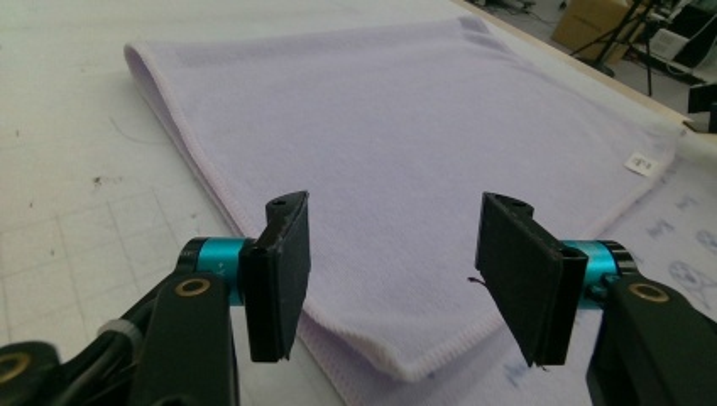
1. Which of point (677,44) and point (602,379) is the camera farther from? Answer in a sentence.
Point (677,44) is the more distant one.
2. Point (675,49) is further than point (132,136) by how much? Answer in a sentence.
The gap is 2.362 m.
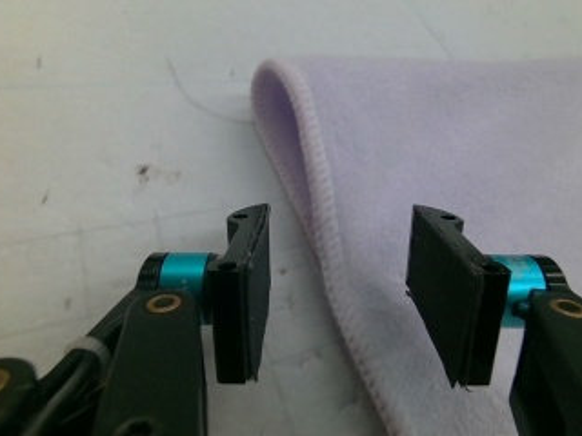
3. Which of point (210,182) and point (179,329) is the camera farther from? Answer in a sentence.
Point (210,182) is the more distant one.
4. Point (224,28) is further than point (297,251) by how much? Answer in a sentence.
The gap is 0.053 m.
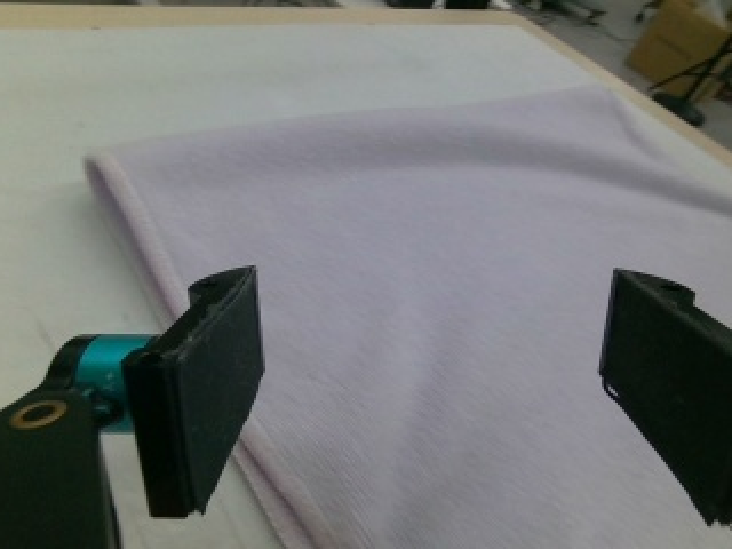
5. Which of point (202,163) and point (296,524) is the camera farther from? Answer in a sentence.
Point (202,163) is the more distant one.
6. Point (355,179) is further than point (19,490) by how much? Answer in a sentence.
The gap is 0.201 m.
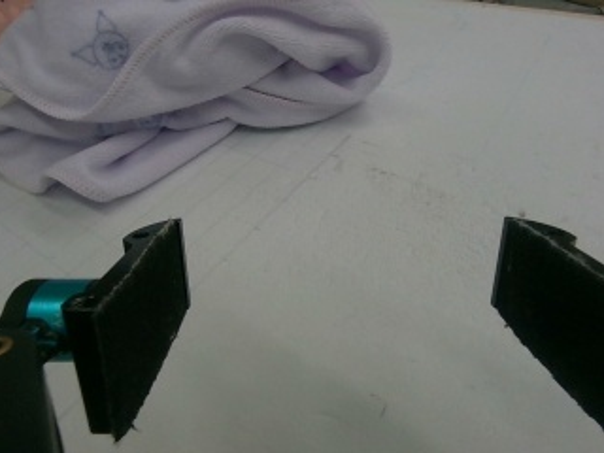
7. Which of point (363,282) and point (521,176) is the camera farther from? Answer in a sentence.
Point (521,176) is the more distant one.
